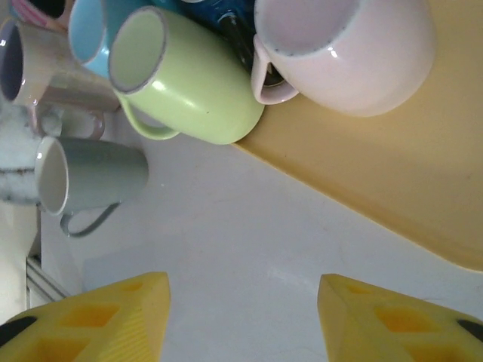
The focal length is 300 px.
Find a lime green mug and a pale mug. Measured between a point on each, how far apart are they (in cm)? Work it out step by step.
Lime green mug: pixel (175, 72), depth ≈ 18.1 cm
Pale mug: pixel (39, 69), depth ≈ 29.7 cm
Gap across the image ≈ 16.9 cm
Depth gap = 29.7 - 18.1 = 11.6 cm
Straight-line distance = √(gap across the image² + depth gap²) = √(16.9² + 11.6²) = 20.5 cm
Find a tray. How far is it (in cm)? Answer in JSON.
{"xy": [404, 166], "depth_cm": 19.7}
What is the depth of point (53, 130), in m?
0.43
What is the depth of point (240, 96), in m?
0.22
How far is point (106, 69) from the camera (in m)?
0.24
